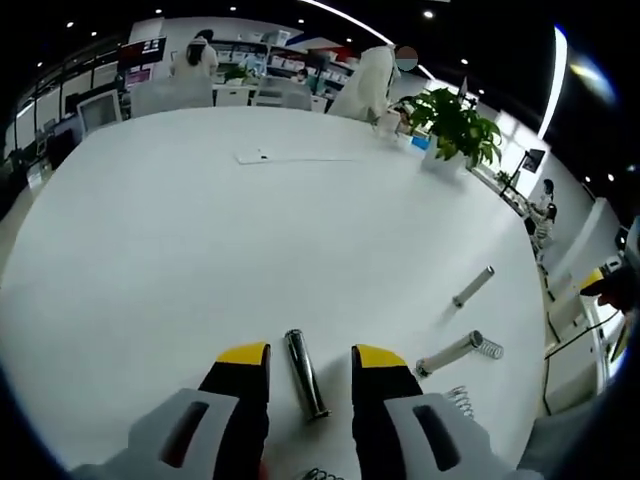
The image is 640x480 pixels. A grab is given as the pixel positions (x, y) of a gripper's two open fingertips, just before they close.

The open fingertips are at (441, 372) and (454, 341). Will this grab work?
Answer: Yes

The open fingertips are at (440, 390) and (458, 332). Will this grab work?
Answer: Yes

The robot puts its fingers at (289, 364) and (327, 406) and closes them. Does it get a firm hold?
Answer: No

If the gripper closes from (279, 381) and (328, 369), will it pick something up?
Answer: Yes

